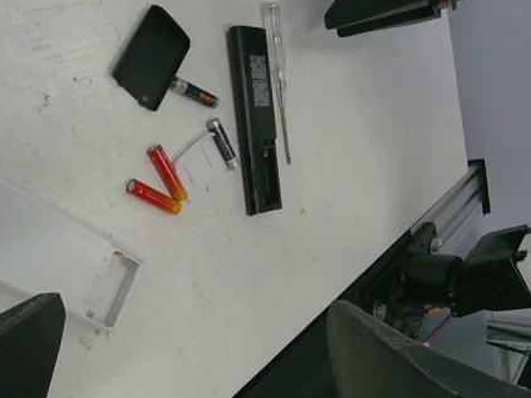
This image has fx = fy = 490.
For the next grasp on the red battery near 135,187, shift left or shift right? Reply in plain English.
Left, that's it.
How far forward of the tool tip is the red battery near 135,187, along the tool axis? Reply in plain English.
0.16 m more.
